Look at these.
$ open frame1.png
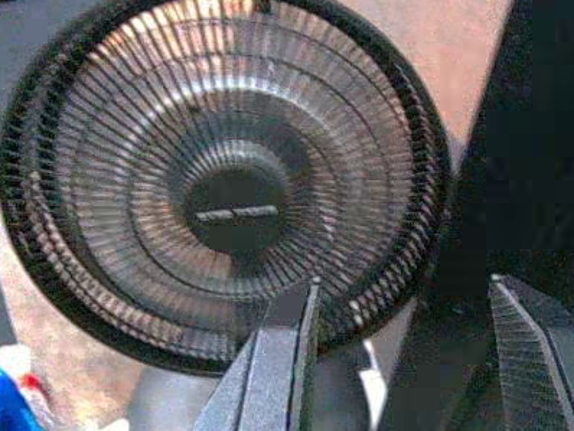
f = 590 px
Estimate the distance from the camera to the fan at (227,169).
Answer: 0.467 m.
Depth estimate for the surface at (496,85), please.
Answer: 0.306 m.
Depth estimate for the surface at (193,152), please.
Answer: 0.463 m.
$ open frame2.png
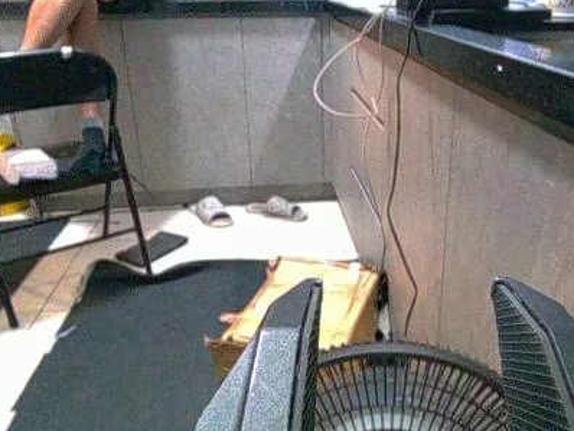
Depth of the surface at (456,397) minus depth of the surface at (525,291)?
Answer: 0.409 m.
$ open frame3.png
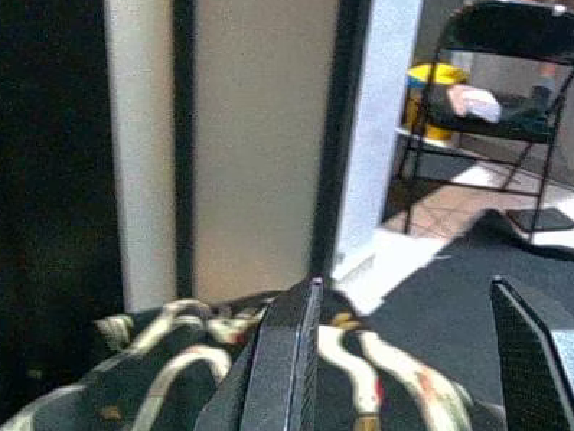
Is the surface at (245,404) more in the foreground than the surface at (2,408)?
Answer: Yes.
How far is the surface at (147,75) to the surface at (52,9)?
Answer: 0.542 m.
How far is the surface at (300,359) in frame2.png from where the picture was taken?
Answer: 0.085 m.
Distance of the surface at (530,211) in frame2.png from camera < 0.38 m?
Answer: No.
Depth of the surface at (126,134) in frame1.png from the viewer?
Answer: 0.454 m.
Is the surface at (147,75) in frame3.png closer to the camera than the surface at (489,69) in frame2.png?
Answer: No.
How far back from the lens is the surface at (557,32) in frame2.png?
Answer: 0.969 m.
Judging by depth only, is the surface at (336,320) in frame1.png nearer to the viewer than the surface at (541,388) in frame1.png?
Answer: No.
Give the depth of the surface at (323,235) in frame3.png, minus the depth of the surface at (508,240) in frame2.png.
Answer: 0.604 m.
